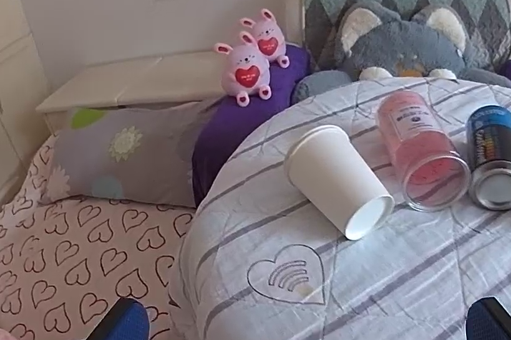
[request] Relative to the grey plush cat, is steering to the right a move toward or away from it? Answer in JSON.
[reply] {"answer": "toward"}
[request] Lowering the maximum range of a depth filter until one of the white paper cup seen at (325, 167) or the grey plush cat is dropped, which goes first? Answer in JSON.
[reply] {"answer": "the grey plush cat"}
